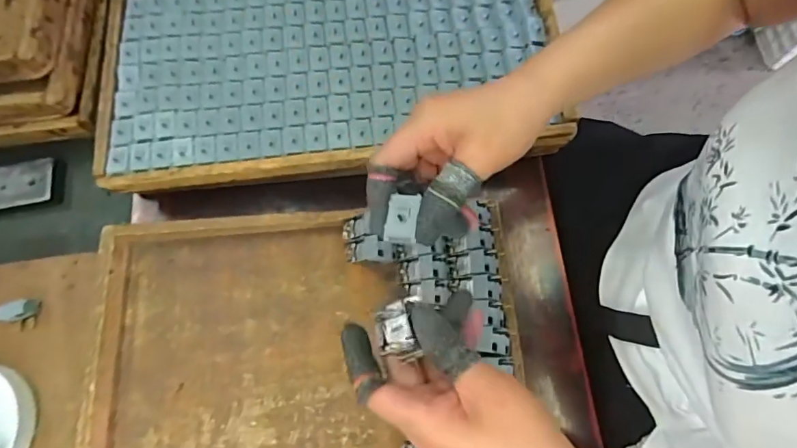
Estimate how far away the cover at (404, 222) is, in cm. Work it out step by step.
Edge pixels: (404, 194), (399, 244)
Physical span ~ 3.3 cm
Apparent span = sqrt((404 - 399)**2 + (244 - 194)**2) = 50 px
Focal length ~ 470 px
Distance from the camera = focal length * physical span / apparent span = 470 * 3.3 / 50 = 31.0 cm
